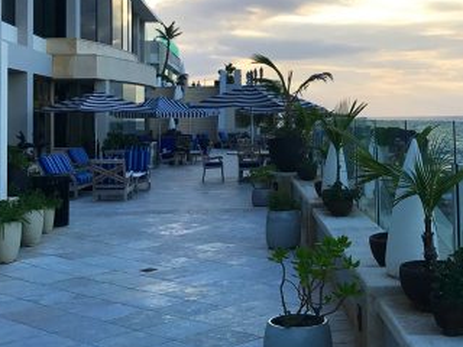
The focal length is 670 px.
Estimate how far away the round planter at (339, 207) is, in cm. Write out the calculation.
Edge pixels: (322, 203), (353, 203)
Real size ≈ 36.7 cm
Size in the image = 353 − 322 = 31 px
Depth = focal length × real size ÷ size in the image = 670 × 36.7 ÷ 31 = 793.2 cm
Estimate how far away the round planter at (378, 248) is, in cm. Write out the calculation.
Edge pixels: (383, 231), (380, 266)
Real size ≈ 27.0 cm
Size in the image = √((383 − 380)² + (266 − 231)²) = 35 px
Depth = focal length × real size ÷ size in the image = 670 × 27.0 ÷ 35 = 516.9 cm
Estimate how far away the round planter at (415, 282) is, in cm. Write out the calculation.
Edge pixels: (416, 259), (416, 309)
Real size ≈ 29.6 cm
Size in the image = 309 − 259 = 50 px
Depth = focal length × real size ÷ size in the image = 670 × 29.6 ÷ 50 = 396.6 cm
